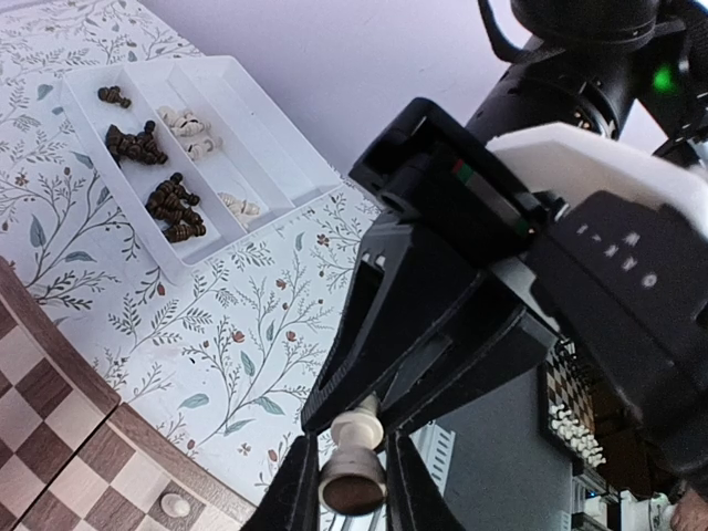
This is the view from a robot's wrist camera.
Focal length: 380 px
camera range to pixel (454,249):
3.7 in
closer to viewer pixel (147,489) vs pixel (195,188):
pixel (147,489)
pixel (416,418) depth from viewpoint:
4.4 in
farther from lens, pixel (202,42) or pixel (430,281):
pixel (202,42)
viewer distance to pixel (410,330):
3.9 in
